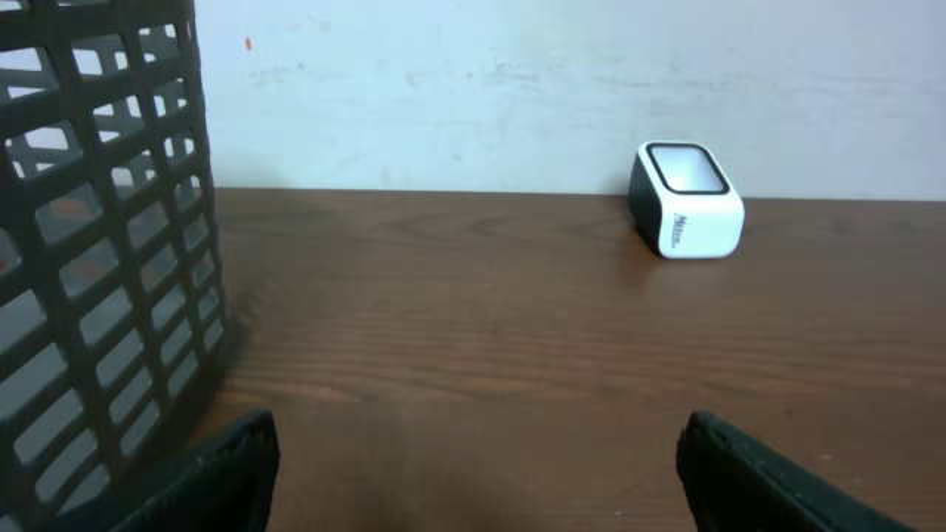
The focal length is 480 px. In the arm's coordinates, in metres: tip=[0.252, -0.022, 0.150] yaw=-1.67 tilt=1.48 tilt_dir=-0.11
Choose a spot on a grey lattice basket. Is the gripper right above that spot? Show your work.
Grey lattice basket: at (113, 319)
Where the gripper would land: below the picture
Offset right in the picture ≈ -0.151 m
Offset up in the picture ≈ 0.096 m
Picture right, in the arm's axes = (cos(yaw), sin(yaw)) = (cos(-1.67), sin(-1.67)) = (-0.099, -0.995)
Picture up, in the arm's axes = (-sin(yaw), cos(yaw)) = (0.995, -0.099)
Move = offset right * picture right + offset up * picture up = -0.151 * (-0.099, -0.995) + 0.096 * (0.995, -0.099) = (0.110, 0.141) m
Target = tip + move = (0.252, -0.022) + (0.110, 0.141) = (0.362, 0.119) m
Distance to move = sqrt(0.110^2 + 0.141^2) = 0.179 m
Lined up (within 0.02 m)? 0.179 >= 0.02, so no
